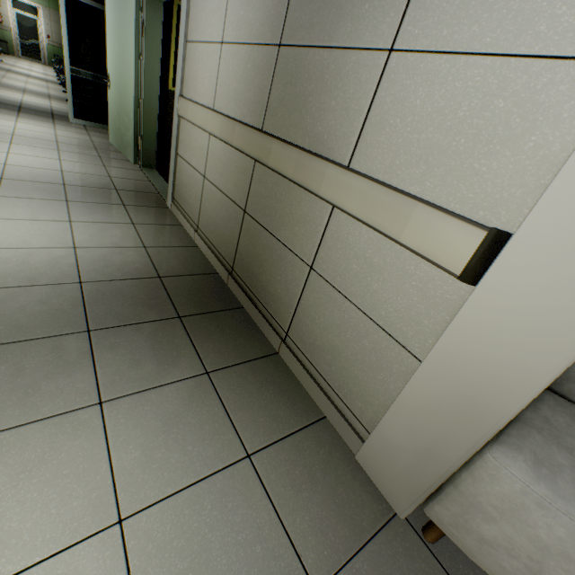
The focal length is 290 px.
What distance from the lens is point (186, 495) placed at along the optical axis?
43.1 inches

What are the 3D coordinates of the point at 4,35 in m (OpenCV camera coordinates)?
(-14.33, -12.74, 14.53)

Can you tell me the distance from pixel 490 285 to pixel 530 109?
1.65ft

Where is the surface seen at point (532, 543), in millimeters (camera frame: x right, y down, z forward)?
(756, 789, 887)

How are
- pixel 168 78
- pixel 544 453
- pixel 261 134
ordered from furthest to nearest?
pixel 168 78 → pixel 261 134 → pixel 544 453

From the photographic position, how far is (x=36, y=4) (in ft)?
47.7

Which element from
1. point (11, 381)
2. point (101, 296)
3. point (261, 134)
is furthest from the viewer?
point (101, 296)

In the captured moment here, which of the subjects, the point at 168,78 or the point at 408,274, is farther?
the point at 168,78

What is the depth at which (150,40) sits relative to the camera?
3.74m

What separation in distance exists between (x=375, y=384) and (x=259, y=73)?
6.36 feet

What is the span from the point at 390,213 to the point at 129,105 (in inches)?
187

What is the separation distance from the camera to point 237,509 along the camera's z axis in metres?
1.10

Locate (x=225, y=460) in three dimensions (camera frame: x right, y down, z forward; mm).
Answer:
(-269, 745, 1239)

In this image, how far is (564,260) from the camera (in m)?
0.76

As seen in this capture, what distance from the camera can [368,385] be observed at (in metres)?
1.35

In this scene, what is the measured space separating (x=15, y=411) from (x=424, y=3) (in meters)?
2.18

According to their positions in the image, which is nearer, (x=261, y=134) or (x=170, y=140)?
(x=261, y=134)

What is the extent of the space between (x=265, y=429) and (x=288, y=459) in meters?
0.18

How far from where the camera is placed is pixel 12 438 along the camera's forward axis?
109cm

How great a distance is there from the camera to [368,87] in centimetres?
120

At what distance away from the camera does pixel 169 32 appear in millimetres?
4059

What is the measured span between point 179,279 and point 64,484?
146 cm

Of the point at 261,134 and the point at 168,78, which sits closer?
the point at 261,134
